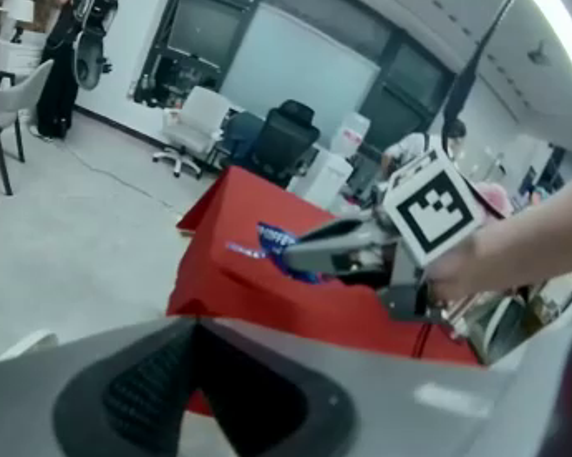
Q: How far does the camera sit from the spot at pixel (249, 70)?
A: 2.62 meters
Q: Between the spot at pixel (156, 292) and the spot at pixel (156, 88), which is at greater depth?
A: the spot at pixel (156, 88)
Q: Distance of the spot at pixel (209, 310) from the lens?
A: 0.29 meters
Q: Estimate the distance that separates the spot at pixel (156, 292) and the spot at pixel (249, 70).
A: 2.66 meters
